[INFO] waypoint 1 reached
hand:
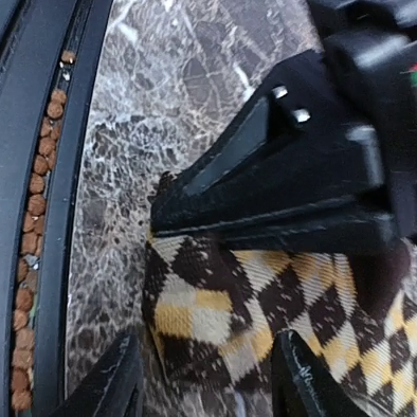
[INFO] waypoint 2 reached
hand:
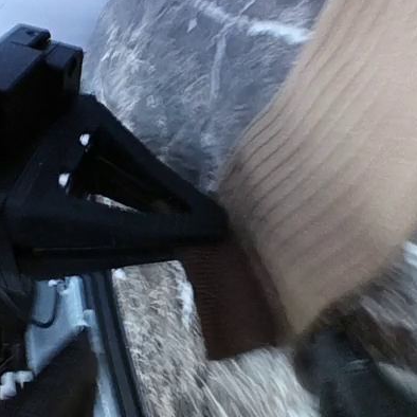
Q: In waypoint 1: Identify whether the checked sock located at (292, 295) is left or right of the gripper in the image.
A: From what I can see, right.
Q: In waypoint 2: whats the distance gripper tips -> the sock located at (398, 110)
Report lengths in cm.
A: approx 8.6 cm
